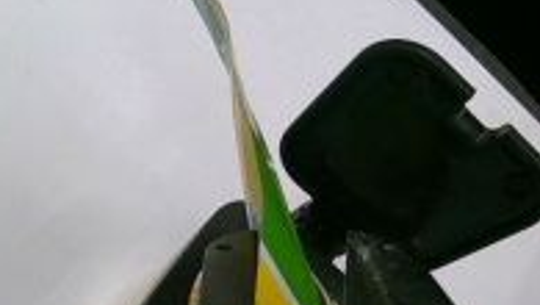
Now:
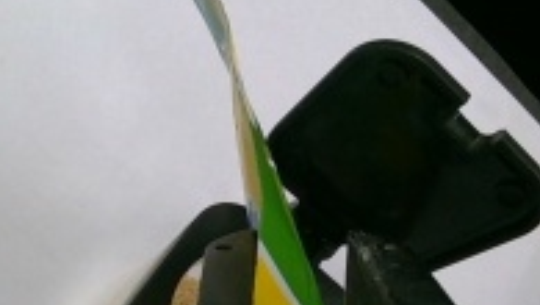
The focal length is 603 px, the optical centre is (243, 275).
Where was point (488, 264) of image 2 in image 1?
[500, 269]
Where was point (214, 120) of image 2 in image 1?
[230, 127]
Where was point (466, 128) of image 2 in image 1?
[472, 123]
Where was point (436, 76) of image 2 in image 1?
[442, 73]
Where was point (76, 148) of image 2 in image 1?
[97, 153]
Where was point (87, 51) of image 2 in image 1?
[108, 60]
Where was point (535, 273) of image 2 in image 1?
out of view
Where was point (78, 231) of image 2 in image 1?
[99, 232]
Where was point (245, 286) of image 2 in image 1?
on the gripper
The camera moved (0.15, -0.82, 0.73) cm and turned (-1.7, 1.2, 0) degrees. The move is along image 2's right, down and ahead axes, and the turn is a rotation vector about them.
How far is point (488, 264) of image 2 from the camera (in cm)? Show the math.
In image 1: (500, 269)
Lens distortion: small
Without the rotation = (500, 269) rotated by (1.7, -1.2, 0) degrees = (485, 251)
Shift in y = 251 − 264 = -13 px
Pixels from centre = 251 − 275 = -24 px
Depth = (focal length × move down − pixels from centre × move ahead) / shift = (603 × (-0.82) − (-24) × 0.73) / (-13) = (-494.46 − (-17.52)) / (-13) = -476.94 / (-13) = 36.7 cm
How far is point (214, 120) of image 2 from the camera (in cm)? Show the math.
In image 1: (230, 127)
Lens distortion: small
Without the rotation = (230, 127) rotated by (1.7, -1.2, 0) degrees = (217, 108)
Shift in y = 108 − 120 = -12 px
Pixels from centre = 108 − 275 = -167 px
Depth = (focal length × move down − pixels from centre × move ahead) / shift = (603 × (-0.82) − (-167) × 0.73) / (-12) = (-494.46 − (-121.91)) / (-12) = -372.55 / (-12) = 31.0 cm
